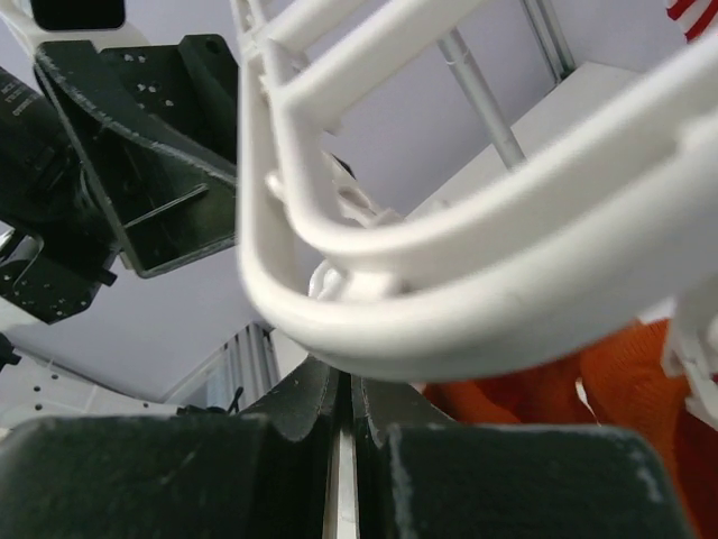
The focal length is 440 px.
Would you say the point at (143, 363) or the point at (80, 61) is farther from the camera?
the point at (143, 363)
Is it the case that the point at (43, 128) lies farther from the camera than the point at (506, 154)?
no
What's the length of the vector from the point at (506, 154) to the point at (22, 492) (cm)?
around 52.3 cm
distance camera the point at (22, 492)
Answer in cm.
around 3.0 cm
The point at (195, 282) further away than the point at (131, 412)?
yes
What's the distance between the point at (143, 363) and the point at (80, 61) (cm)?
around 79.1 cm
